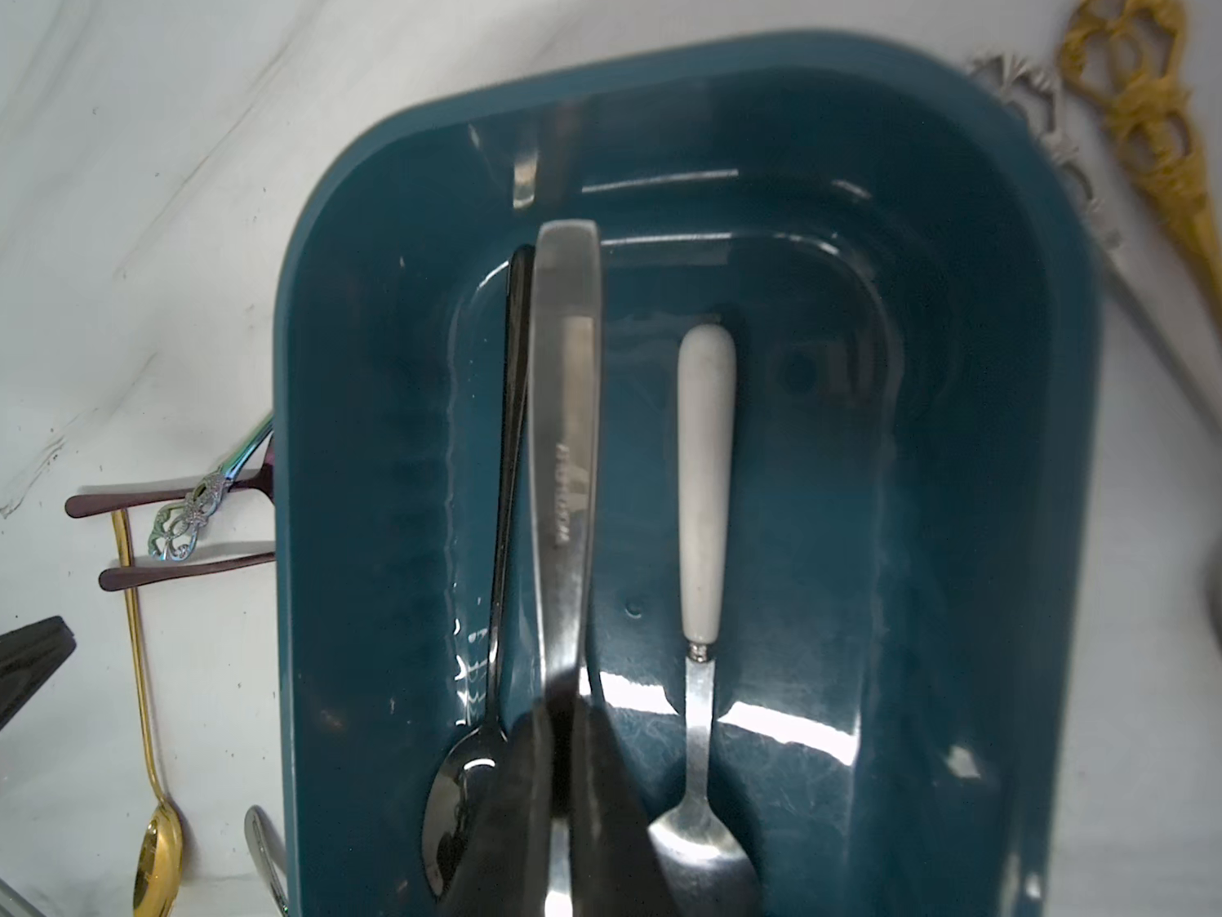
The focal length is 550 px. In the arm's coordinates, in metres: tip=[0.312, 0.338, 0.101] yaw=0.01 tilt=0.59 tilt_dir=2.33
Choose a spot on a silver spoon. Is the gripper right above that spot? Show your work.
Silver spoon: at (448, 843)
Where the gripper would land: (674, 592)
Offset right in the image ≈ 0.001 m
Offset up in the image ≈ 0.007 m, after correcting for the viewing angle (in raw pixels, the point is below the landing spot)
Image right, in the arm's axes = (cos(yaw), sin(yaw)) = (cos(0.01), sin(0.01)) = (1.000, 0.010)
Image up, in the arm's axes = (-sin(yaw), cos(yaw)) = (-0.010, 1.000)
Move = offset right * image right + offset up * image up = 0.001 * (1.000, 0.010) + 0.007 * (-0.010, 1.000) = (0.001, 0.007) m
Target = tip + move = (0.312, 0.338) + (0.001, 0.007) = (0.313, 0.345) m
Distance to move = sqrt(0.001^2 + 0.007^2) = 0.007 m
Lined up (within 0.02 m)? 0.007 < 0.02, so yes
